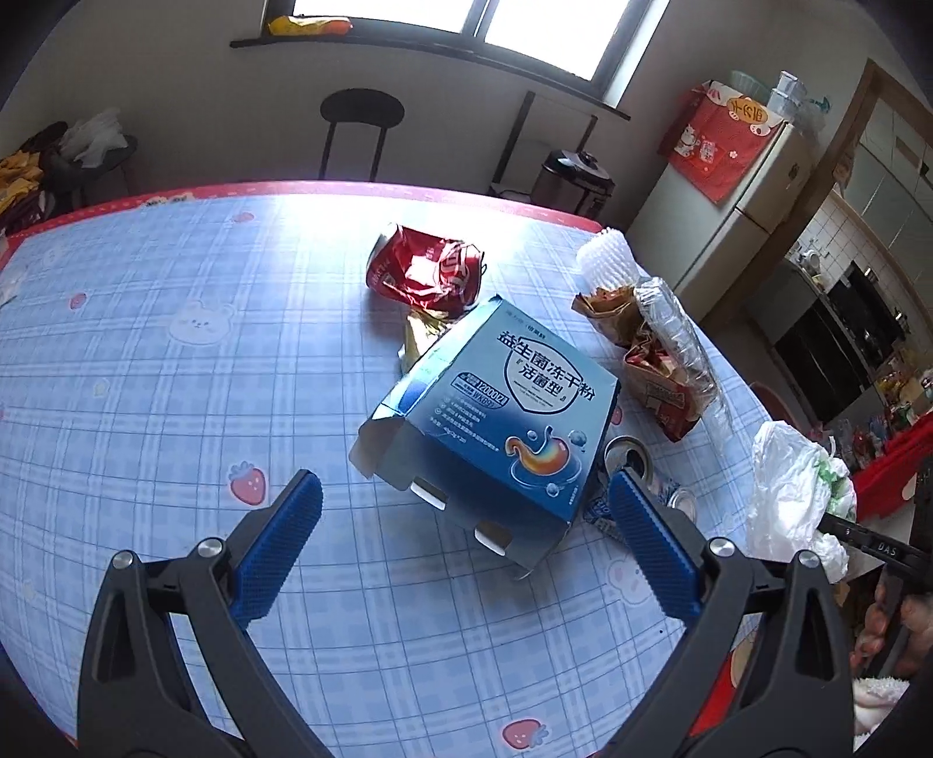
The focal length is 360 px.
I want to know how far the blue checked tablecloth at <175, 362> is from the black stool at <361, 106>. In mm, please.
approximately 925 mm
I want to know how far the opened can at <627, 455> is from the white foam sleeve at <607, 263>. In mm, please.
approximately 240 mm
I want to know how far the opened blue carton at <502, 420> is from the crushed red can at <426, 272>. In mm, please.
approximately 164 mm
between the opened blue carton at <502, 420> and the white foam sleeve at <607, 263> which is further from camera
the white foam sleeve
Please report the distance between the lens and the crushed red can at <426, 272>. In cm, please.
approximately 31.1 cm
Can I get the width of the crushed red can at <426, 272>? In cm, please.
approximately 9.6 cm
